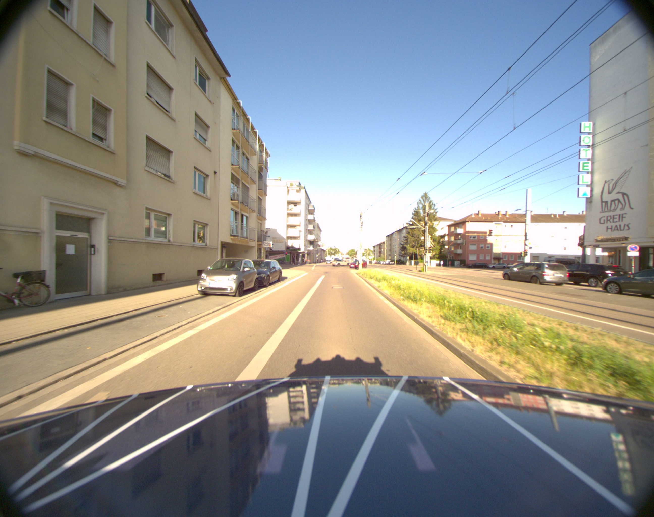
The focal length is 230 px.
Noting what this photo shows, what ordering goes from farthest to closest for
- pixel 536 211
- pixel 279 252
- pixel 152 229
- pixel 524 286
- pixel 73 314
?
pixel 536 211, pixel 279 252, pixel 524 286, pixel 152 229, pixel 73 314

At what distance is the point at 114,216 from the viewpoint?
8505 millimetres

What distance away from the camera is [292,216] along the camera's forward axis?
56.0m

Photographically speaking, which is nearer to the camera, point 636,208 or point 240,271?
point 240,271

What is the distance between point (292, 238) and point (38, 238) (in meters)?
50.0

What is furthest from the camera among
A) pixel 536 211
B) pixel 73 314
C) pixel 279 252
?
pixel 536 211

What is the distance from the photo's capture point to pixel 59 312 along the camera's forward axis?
244 inches

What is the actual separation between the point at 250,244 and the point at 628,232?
35.1 meters

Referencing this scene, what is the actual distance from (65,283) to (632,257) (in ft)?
144

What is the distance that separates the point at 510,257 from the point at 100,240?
76.2 m

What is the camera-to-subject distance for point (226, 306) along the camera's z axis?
8169 millimetres

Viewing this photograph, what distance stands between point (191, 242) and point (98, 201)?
5128mm

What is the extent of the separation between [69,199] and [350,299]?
948 cm

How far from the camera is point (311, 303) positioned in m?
8.64

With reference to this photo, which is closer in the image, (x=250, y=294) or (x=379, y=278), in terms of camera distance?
(x=250, y=294)

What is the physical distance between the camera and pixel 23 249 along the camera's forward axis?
6098 mm

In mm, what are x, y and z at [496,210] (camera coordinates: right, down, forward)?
(46980, -14173, 64121)

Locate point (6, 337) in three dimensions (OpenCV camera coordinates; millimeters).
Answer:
(-6294, 1486, 4490)

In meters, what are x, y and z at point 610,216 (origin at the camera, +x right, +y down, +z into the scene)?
(27.55, -4.35, 22.44)

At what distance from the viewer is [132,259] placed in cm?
933

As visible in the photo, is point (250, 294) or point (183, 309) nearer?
point (183, 309)

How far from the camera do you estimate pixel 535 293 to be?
10509mm

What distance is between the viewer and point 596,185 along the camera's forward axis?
931 inches
